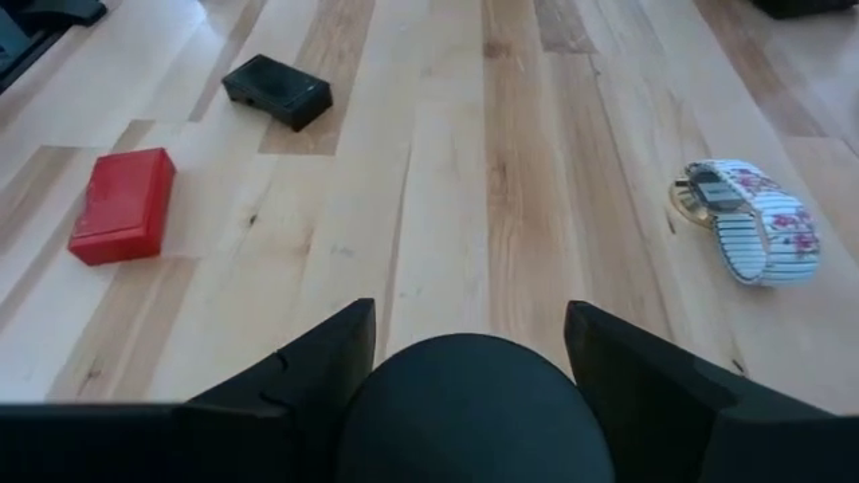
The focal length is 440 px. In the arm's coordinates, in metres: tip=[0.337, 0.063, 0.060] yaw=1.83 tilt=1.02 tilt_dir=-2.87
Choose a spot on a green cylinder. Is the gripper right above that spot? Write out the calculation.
Green cylinder: pixel (471, 403)
Going straight down, the gripper lands at: (461, 412)
Offset right in the image ≈ -0.003 m
Offset up in the image ≈ -0.028 m (measured in the arm's xy plane; from this camera angle, the point appears above the landing spot)
Image right, in the arm's axes = (cos(yaw), sin(yaw)) = (cos(1.83), sin(1.83)) = (-0.256, 0.967)
Image up, in the arm's axes = (-sin(yaw), cos(yaw)) = (-0.967, -0.256)
Move = offset right × image right + offset up × image up = -0.003 × (-0.256, 0.967) + (-0.028) × (-0.967, -0.256) = (0.028, 0.004) m
New position = tip + move = (0.337, 0.063) + (0.028, 0.004) = (0.365, 0.067) m
Distance to move = √(0.028² + 0.004²) = 0.028 m
Lined up (within 0.02 m)? 0.028 ≥ 0.02, so no
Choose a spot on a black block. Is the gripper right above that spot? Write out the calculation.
Black block: pixel (278, 90)
Going straight down, the gripper lands at: (461, 412)
Offset right in the image ≈ -0.105 m
Offset up in the image ≈ 0.183 m
Image right, in the arm's axes = (cos(yaw), sin(yaw)) = (cos(1.83), sin(1.83)) = (-0.256, 0.967)
Image up, in the arm's axes = (-sin(yaw), cos(yaw)) = (-0.967, -0.256)
Move = offset right × image right + offset up × image up = -0.105 × (-0.256, 0.967) + 0.183 × (-0.967, -0.256) = (-0.150, -0.148) m
New position = tip + move = (0.337, 0.063) + (-0.150, -0.148) = (0.187, -0.085) m
Distance to move = √((-0.150)² + (-0.148)²) = 0.211 m
Lined up (within 0.02 m)? 0.211 ≥ 0.02, so no
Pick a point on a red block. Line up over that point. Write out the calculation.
Red block: pixel (122, 204)
Going straight down, the gripper lands at: (461, 412)
Offset right in the image ≈ -0.161 m
Offset up in the image ≈ 0.091 m
Image right, in the arm's axes = (cos(yaw), sin(yaw)) = (cos(1.83), sin(1.83)) = (-0.256, 0.967)
Image up, in the arm's axes = (-sin(yaw), cos(yaw)) = (-0.967, -0.256)
Move = offset right × image right + offset up × image up = -0.161 × (-0.256, 0.967) + 0.091 × (-0.967, -0.256) = (-0.047, -0.179) m
New position = tip + move = (0.337, 0.063) + (-0.047, -0.179) = (0.290, -0.116) m
Distance to move = √((-0.047)² + (-0.179)²) = 0.185 m
Lined up before the move (within 0.02 m)? 0.185 ≥ 0.02, so no
